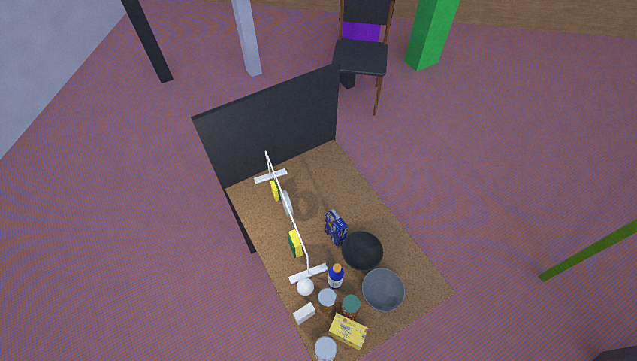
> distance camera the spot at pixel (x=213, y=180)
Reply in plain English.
In camera coordinates, the spot at pixel (x=213, y=180) has a depth of 2.60 m.
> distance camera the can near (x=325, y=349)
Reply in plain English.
In camera coordinates, the can near (x=325, y=349) has a depth of 1.10 m.
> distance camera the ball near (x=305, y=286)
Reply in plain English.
In camera coordinates, the ball near (x=305, y=286) has a depth of 1.26 m.
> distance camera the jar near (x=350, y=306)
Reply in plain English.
In camera coordinates, the jar near (x=350, y=306) has a depth of 1.15 m.
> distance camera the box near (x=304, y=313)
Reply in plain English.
In camera coordinates, the box near (x=304, y=313) has a depth of 1.20 m.
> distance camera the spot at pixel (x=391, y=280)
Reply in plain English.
In camera coordinates, the spot at pixel (x=391, y=280) has a depth of 1.32 m.
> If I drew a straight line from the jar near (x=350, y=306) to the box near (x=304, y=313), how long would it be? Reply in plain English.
The jar near (x=350, y=306) and the box near (x=304, y=313) sit about 0.17 m from each other.
